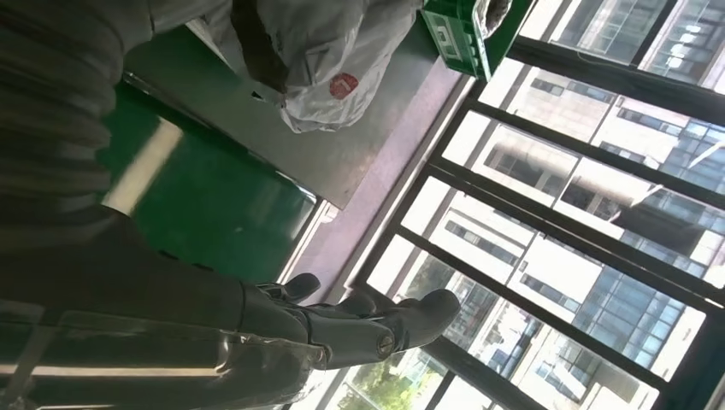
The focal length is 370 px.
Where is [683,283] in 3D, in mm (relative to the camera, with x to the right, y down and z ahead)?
(1972, 449, 2229)

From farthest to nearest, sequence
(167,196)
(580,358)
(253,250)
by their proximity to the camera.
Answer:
(580,358) → (253,250) → (167,196)

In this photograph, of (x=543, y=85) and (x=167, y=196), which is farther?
(x=543, y=85)

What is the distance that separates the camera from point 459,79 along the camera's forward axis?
9.104 feet

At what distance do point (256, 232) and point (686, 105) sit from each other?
3.024m

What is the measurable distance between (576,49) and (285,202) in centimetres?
290.6

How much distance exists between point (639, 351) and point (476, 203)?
53.85 inches

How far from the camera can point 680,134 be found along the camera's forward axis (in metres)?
2.458

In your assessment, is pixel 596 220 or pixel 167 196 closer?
pixel 167 196

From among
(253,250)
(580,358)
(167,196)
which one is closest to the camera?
(167,196)

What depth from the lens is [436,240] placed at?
2.849 meters

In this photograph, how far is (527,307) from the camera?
2535 mm

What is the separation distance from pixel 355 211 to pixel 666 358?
208.0cm

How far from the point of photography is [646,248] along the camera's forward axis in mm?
2369

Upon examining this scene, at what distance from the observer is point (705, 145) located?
2378 mm

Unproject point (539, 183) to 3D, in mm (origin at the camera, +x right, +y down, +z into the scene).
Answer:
(1315, -198, 2712)

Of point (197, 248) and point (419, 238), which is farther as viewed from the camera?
point (419, 238)

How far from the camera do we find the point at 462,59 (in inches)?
29.73

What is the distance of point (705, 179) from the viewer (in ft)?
7.644

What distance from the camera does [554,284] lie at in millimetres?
2533

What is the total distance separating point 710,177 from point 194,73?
3.086 metres

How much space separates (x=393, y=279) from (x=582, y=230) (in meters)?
1.382

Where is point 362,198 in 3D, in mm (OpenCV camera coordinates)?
(5, -76, 2481)
